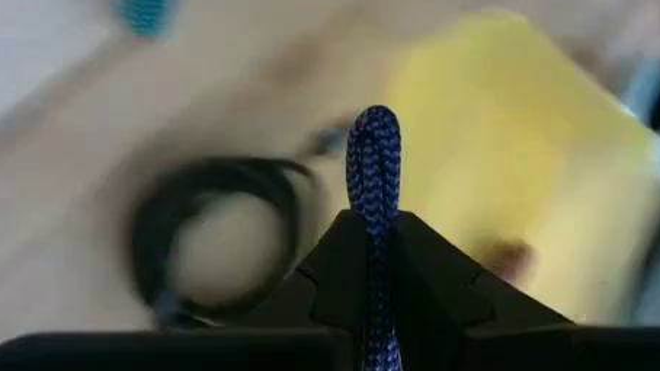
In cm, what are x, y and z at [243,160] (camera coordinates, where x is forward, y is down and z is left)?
(22.4, -1.2, 4.1)

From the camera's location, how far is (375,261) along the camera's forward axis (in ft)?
0.307

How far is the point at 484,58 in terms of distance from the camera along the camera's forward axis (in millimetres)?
264

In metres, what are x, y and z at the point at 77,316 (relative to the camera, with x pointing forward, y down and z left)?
(0.201, 0.054, 0.105)

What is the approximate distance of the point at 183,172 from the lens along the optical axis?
0.680 feet

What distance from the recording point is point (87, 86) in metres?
0.191

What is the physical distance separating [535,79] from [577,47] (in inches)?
4.61

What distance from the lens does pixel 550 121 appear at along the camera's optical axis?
315mm

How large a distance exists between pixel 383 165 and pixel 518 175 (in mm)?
260

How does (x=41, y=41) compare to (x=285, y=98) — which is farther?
(x=285, y=98)

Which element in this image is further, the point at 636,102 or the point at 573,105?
the point at 636,102

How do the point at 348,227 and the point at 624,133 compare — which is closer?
the point at 348,227

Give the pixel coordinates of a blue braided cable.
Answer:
[375, 172]

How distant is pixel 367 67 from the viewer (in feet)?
0.843

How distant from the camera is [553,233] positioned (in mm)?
358

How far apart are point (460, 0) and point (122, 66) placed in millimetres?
201

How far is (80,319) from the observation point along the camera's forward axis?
0.202m

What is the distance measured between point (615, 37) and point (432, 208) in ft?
0.766
